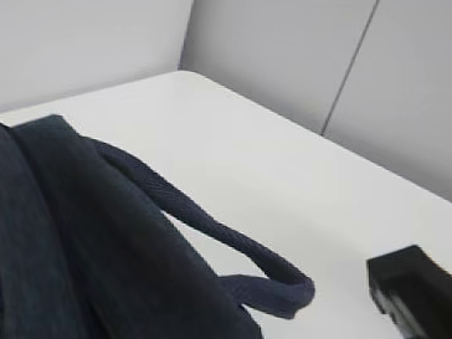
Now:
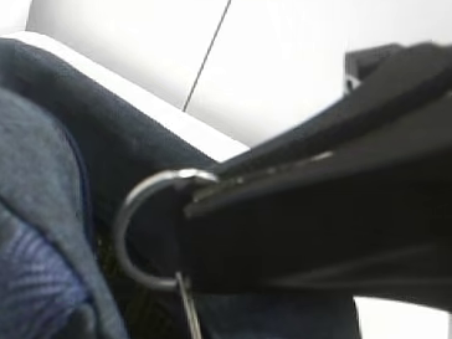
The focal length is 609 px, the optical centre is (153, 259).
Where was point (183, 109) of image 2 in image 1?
[320, 133]
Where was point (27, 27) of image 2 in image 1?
[180, 66]
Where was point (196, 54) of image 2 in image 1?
[333, 80]
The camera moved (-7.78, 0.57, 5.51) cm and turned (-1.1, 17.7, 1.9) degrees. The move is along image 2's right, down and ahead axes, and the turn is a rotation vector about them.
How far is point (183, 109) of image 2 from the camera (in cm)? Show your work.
Match in image 1: (320, 133)
Lens distortion: small
Corrected for the turn = (320, 133) rotated by (1.1, -17.7, -1.9) degrees = (124, 123)
Shift in x = 124 − 183 = -59 px
Pixels from centre = 124 − 153 = -29 px
Depth = (focal length × move right − pixels from centre × move ahead) / shift = (609 × (-7.78) − (-29) × 5.51) / (-59) = (-4738.02 − (-159.79)) / (-59) = -4578.23 / (-59) = 77.6 cm
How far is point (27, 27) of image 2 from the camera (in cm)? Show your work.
Match in image 1: (180, 66)
Lens distortion: small
Corrected for the turn = (180, 66) rotated by (1.1, -17.7, -1.9) degrees = (-20, 48)
Shift in x = -20 − 27 = -47 px
Pixels from centre = -20 − 153 = -173 px
Depth = (focal length × move right − pixels from centre × move ahead) / shift = (609 × (-7.78) − (-173) × 5.51) / (-47) = (-4738.02 − (-953.23)) / (-47) = -3784.79 / (-47) = 80.5 cm
